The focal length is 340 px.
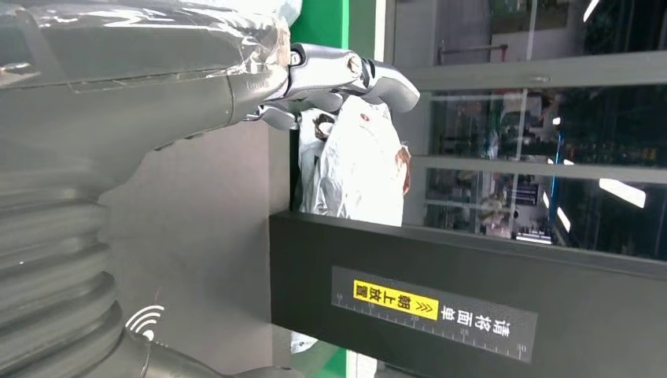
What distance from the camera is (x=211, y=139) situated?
13.76 inches
